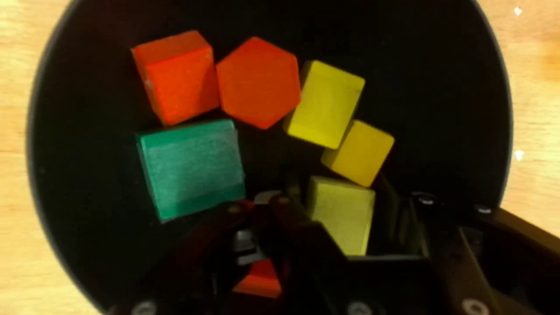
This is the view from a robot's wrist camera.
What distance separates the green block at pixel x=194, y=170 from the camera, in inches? 5.5 inches
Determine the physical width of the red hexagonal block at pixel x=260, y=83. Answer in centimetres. 3.7 centimetres
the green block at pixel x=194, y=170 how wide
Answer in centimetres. 4.1 centimetres
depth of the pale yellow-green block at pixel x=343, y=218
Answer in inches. 6.2 inches
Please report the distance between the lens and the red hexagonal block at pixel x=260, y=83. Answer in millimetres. 132 millimetres
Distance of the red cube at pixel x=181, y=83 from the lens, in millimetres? 127 millimetres
